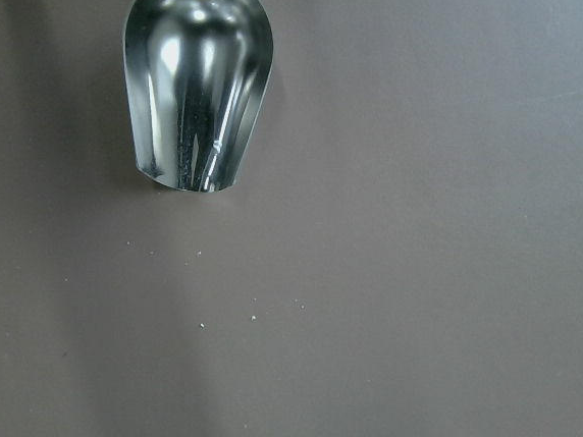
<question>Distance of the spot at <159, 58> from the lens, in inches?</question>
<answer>12.0 inches or so.</answer>
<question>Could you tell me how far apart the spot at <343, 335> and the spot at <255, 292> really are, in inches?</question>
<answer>Straight line: 3.0 inches.</answer>
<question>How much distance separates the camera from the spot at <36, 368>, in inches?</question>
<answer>Maybe 14.0 inches.</answer>
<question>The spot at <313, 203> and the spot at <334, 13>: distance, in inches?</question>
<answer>~5.4 inches</answer>
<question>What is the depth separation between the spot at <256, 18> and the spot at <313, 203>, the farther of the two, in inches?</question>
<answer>Looks like 2.3 inches.</answer>
